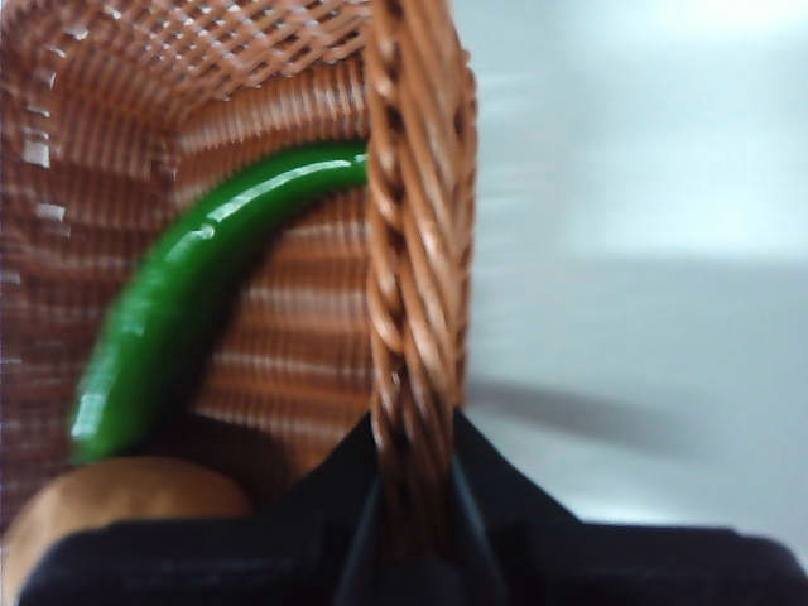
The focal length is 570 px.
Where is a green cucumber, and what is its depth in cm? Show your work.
Position in the image: (177, 316)
Edges: (151, 247), (232, 312)
Size in the image = √((232 - 151)² + (312 - 247)²) = 104 px
True size ≈ 3.8 cm
Distance from the camera = focal length · true size / size in the image = 570 · 3.8 / 104 = 20.8 cm
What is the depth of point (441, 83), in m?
0.103
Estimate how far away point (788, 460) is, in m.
0.146
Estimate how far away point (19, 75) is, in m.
0.208
